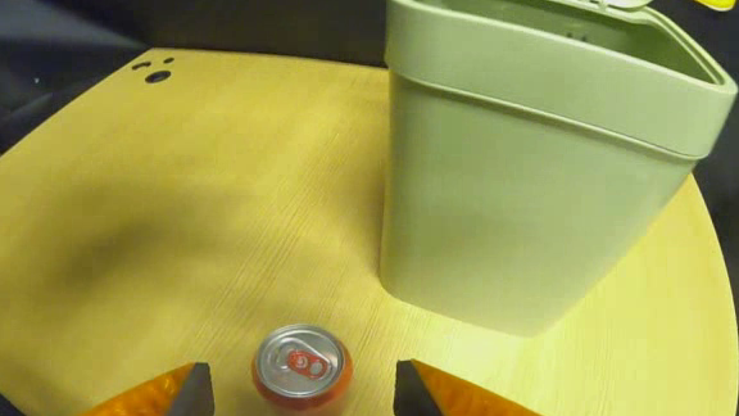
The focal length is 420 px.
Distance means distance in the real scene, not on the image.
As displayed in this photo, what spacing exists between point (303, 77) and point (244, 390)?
551 millimetres

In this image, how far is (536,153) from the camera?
0.660ft

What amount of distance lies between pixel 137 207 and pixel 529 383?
453 millimetres

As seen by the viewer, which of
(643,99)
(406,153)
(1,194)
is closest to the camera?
(643,99)

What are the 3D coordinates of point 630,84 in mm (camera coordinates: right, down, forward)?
(123, -61, 151)

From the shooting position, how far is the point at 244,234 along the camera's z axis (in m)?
0.402

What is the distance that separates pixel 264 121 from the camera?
549mm

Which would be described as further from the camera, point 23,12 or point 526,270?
point 23,12

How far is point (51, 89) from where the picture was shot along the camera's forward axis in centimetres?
64.2

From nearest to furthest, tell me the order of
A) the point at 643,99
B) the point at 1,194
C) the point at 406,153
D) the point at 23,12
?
the point at 643,99 → the point at 406,153 → the point at 1,194 → the point at 23,12

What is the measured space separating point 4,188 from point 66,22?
457 mm

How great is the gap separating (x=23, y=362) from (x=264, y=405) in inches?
9.58

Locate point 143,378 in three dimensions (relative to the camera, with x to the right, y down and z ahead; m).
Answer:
(-0.181, 0.165, 0.277)

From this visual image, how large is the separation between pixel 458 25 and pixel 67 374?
41.6 cm

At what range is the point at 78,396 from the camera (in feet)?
0.819

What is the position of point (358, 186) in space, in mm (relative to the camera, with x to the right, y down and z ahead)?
(-12, -27, 461)

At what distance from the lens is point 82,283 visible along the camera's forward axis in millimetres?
336

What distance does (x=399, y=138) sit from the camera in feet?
0.801

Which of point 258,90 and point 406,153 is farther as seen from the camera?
point 258,90

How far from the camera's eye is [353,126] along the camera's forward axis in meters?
0.546

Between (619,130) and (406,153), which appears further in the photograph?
(406,153)

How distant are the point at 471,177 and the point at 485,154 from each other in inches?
0.82

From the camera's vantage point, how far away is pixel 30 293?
314 millimetres
